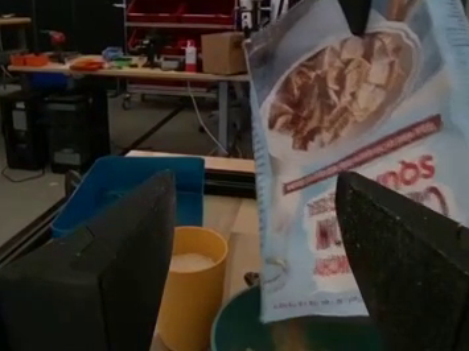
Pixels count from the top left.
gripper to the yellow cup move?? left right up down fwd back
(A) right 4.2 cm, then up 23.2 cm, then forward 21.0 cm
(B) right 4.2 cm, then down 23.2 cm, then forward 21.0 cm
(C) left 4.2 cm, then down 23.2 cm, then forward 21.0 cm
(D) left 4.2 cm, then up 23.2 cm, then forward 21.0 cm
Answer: (C) left 4.2 cm, then down 23.2 cm, then forward 21.0 cm
